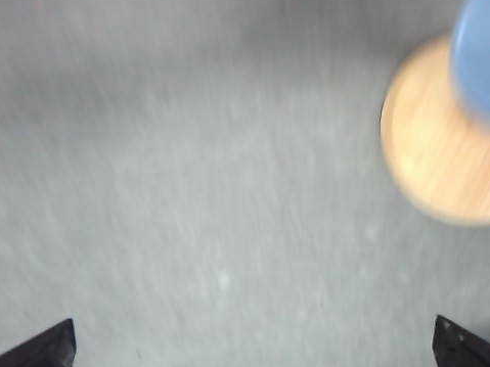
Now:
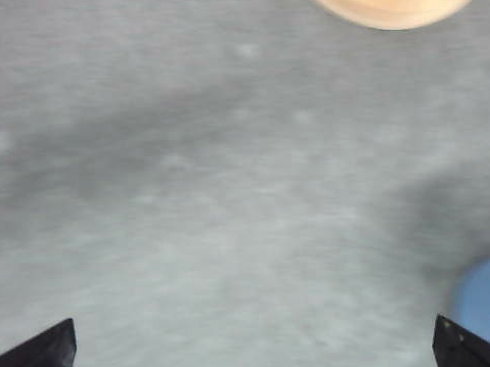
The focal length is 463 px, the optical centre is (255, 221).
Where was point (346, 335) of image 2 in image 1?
out of view
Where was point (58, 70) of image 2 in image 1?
[262, 240]
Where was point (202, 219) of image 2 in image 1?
[334, 336]
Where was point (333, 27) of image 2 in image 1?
[432, 219]
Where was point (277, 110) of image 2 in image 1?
[389, 271]
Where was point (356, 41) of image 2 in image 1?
[447, 229]
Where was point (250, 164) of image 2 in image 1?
[368, 303]
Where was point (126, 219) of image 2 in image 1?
[288, 331]
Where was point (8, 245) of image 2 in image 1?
[222, 340]
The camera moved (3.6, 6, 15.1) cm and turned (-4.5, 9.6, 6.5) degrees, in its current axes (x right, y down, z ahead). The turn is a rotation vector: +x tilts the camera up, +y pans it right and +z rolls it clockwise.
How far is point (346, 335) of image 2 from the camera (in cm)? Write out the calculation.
In image 1: out of view, so can't triangulate
Depth by eye: about 26.2 cm
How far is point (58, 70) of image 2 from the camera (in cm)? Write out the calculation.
In image 1: (262, 240)
Lens distortion: small
Without the rotation = (262, 240) rotated by (4.5, -9.6, -6.5) degrees = (184, 207)
Shift in y = 207 - 70 = 137 px
Pixels from centre = 207 - 221 = -14 px
Depth = (focal length * move down - pixels from centre * move ahead) / shift = (463 * 6 - (-14) * 15.1) / 137 = (2778 - (-211.4)) / 137 = 2989.4 / 137 = 21.8 cm
